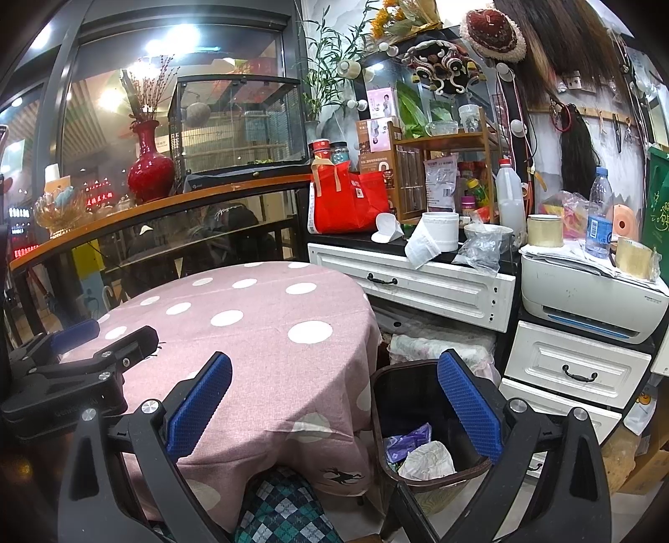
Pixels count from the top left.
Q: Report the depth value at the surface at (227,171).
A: Looks like 854 mm.
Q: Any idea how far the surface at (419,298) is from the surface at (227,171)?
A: Around 817 mm, point to point.
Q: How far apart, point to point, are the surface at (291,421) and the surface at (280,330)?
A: ~195 mm
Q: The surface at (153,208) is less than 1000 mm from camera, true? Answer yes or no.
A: yes
